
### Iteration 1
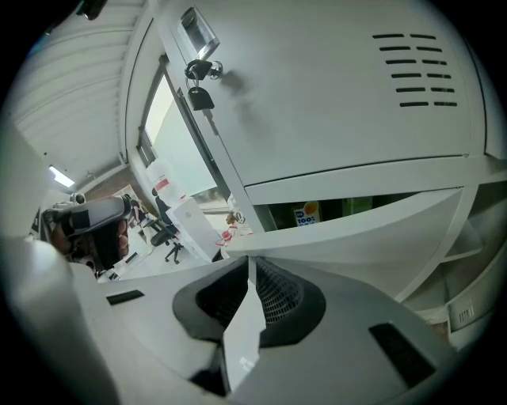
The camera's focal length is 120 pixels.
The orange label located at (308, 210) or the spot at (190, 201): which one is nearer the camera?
orange label located at (308, 210)


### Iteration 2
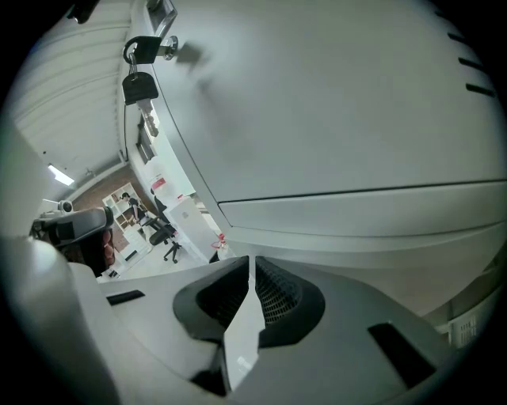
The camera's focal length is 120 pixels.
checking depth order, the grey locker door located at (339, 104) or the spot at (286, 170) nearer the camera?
grey locker door located at (339, 104)

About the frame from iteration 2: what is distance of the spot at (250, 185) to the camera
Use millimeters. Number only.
78

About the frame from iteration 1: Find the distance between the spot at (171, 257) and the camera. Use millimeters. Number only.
1856


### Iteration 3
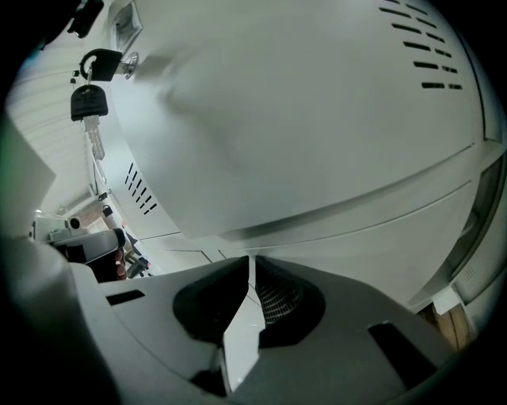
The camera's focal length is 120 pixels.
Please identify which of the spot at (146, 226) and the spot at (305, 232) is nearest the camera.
spot at (305, 232)

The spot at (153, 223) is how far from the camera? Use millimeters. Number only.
148

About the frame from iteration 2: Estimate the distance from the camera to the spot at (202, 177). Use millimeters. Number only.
103

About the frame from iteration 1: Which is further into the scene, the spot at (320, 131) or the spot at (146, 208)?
spot at (146, 208)

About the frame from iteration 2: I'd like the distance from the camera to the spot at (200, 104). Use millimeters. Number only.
61

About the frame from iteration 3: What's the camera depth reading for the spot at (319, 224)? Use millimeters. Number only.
67

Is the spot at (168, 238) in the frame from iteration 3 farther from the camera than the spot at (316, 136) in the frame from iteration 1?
yes

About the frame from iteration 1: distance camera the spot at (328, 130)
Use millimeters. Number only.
79

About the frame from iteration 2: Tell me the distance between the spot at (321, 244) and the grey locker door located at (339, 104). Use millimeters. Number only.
76

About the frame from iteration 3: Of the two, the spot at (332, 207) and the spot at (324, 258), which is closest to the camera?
spot at (332, 207)

